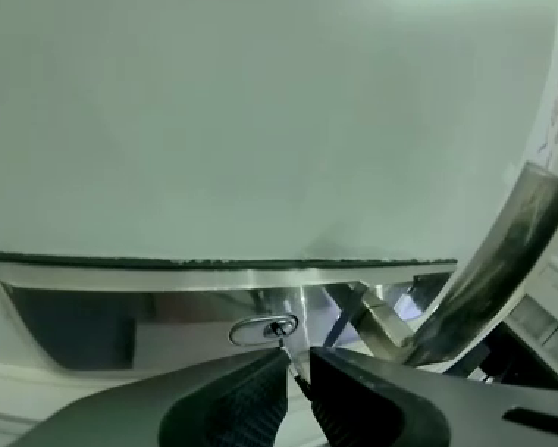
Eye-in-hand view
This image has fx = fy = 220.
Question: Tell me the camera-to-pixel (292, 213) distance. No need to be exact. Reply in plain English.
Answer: Pixel (292, 213) sits 10 cm from the camera.

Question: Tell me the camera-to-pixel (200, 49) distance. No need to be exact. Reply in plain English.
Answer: From the lens, pixel (200, 49) is about 6 cm away.

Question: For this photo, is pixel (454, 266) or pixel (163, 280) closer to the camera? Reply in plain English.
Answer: When pixel (454, 266) and pixel (163, 280) are compared by distance to the camera, the closer is pixel (163, 280).

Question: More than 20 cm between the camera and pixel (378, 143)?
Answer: No

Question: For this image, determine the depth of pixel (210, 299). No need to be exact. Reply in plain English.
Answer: The distance from the camera to pixel (210, 299) is 8 cm.

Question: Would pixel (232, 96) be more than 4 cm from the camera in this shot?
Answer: Yes

